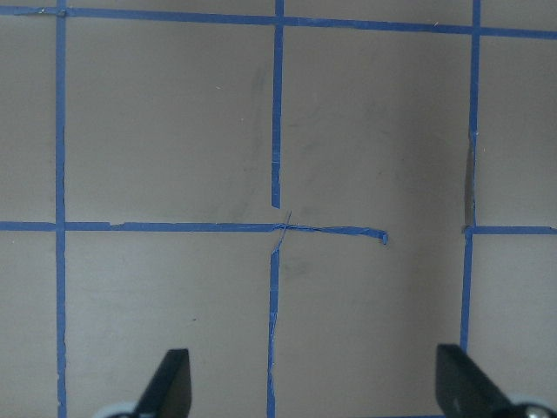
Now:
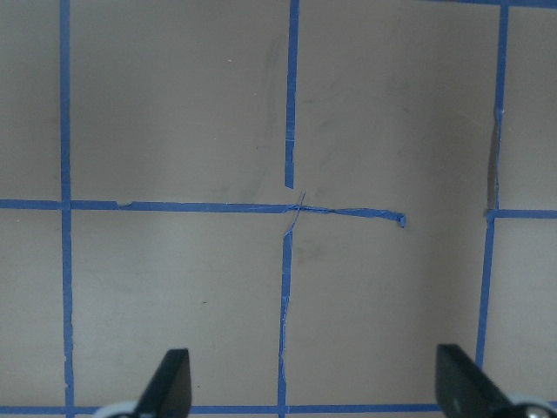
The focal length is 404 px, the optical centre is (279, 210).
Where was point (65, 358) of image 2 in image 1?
[58, 376]
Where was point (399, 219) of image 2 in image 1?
[381, 237]
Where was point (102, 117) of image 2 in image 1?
[96, 142]
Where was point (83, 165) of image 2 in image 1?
[78, 187]
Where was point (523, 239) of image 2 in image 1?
[500, 254]
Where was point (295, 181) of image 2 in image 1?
[281, 201]
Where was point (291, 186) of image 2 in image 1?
[277, 206]
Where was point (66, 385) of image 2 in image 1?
[59, 403]
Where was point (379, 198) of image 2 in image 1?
[361, 216]
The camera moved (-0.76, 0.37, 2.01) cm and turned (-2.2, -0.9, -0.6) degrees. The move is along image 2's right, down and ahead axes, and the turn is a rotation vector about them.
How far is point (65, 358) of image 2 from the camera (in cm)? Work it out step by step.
Same point in image 1: (58, 376)
Lens distortion: small
Corrected for the turn = (58, 376) rotated by (2.2, 0.9, 0.6) degrees = (68, 355)
Disparity in x = 68 - 65 = 3 px, too small to triangulate
Estimated depth ≈ 46.2 cm
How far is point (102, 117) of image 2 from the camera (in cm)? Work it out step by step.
Same point in image 1: (96, 142)
Lens distortion: small
Corrected for the turn = (96, 142) rotated by (2.2, 0.9, 0.6) degrees = (103, 125)
Disparity in y = 125 - 117 = 8 px, too small to triangulate
Estimated depth ≈ 43.7 cm
